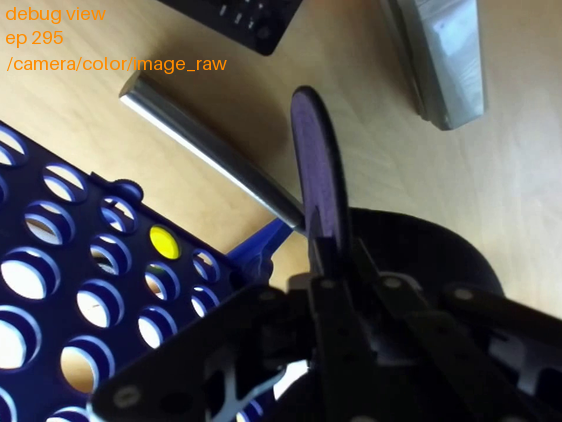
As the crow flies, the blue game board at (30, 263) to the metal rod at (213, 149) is 132 millimetres.
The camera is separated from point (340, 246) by 156 millimetres.
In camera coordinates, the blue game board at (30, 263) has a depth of 187 millimetres.
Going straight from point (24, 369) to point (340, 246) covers 128 millimetres.
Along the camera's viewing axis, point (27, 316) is 172 millimetres out.
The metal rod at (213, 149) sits 281 millimetres from the camera.
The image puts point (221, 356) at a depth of 98 millimetres.
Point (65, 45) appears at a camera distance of 239 millimetres.
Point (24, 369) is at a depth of 158 millimetres.
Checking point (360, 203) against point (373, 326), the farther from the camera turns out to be point (360, 203).
